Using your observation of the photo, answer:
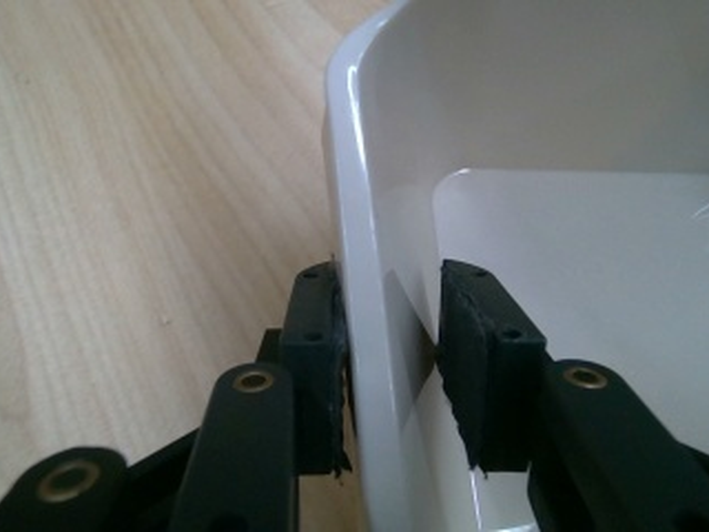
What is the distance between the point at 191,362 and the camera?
12.8 centimetres

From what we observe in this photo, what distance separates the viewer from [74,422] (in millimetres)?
119

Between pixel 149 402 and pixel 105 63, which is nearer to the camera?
pixel 149 402

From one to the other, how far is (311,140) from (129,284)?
69 mm

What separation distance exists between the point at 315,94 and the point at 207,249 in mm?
63

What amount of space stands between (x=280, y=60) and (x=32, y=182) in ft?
0.273

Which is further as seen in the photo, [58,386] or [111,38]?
[111,38]

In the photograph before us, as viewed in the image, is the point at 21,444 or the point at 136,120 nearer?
the point at 21,444

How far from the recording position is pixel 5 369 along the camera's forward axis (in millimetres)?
119

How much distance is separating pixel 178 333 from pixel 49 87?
3.30 inches

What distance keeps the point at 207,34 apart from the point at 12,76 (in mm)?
59

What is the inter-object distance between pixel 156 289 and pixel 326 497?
0.234 feet

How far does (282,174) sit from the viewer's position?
148 mm

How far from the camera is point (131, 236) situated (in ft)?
0.440

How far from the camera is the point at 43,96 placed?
0.140 metres

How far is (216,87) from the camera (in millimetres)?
152

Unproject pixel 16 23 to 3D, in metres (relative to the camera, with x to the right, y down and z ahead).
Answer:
(-0.103, -0.074, 0.145)

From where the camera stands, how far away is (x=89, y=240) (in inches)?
5.18

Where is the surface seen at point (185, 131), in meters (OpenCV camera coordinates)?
(-0.051, -0.041, 0.146)

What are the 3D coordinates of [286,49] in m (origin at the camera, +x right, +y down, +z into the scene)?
(-0.023, -0.072, 0.160)

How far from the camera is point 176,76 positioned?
150mm
